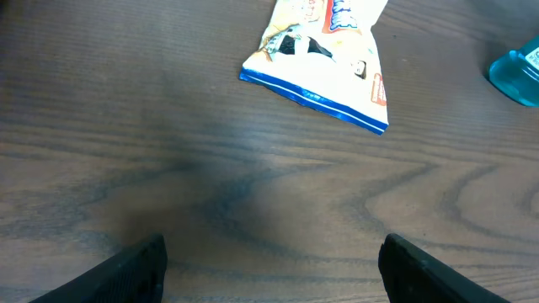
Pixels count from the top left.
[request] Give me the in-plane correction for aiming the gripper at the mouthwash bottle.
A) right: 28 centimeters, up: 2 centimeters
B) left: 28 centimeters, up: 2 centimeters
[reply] A
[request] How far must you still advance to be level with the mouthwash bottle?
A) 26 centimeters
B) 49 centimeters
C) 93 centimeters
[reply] A
